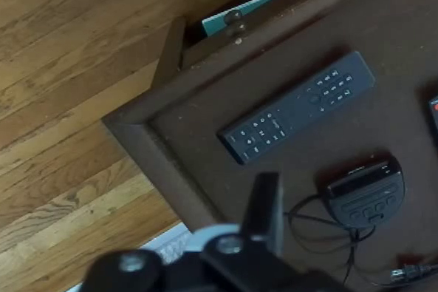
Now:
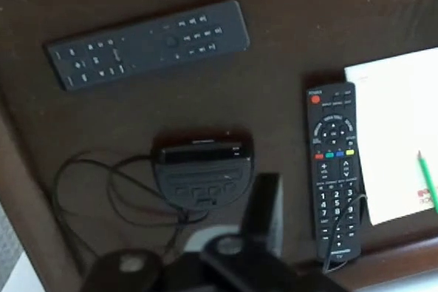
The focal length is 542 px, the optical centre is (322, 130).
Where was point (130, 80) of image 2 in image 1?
[289, 140]
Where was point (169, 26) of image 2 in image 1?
[310, 87]
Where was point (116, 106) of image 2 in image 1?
[280, 163]
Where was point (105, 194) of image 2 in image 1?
[288, 236]
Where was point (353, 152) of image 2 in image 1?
out of view
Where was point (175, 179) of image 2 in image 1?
[347, 206]
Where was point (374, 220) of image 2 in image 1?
out of view
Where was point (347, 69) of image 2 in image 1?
out of view
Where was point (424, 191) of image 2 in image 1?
out of view
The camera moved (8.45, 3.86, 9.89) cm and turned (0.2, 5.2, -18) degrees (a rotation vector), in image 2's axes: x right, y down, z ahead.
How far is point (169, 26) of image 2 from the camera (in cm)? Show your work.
Same point in image 1: (310, 87)
Lens distortion: small
Without the rotation = (310, 87) rotated by (-0.2, -5.2, 18) degrees = (275, 79)
Shift in x = 275 - 169 = 106 px
Pixels from centre = 275 - 322 = -47 px
Depth = (focal length × move right - pixels from centre × move ahead) / shift = (542 × 8.45 - (-47) × 9.89) / 106 = (4579.9 - (-464.83)) / 106 = 5044.73 / 106 = 47.6 cm
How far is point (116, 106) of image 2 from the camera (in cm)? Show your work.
Same point in image 1: (280, 163)
Lens distortion: small
Without the rotation = (280, 163) rotated by (-0.2, -5.2, 18) degrees = (222, 143)
Shift in x = 222 - 116 = 106 px
Pixels from centre = 222 - 322 = -100 px
Depth = (focal length × move right - pixels from centre × move ahead) / shift = (542 × 8.45 - (-100) × 9.89) / 106 = (4579.9 - (-989)) / 106 = 5568.9 / 106 = 52.5 cm
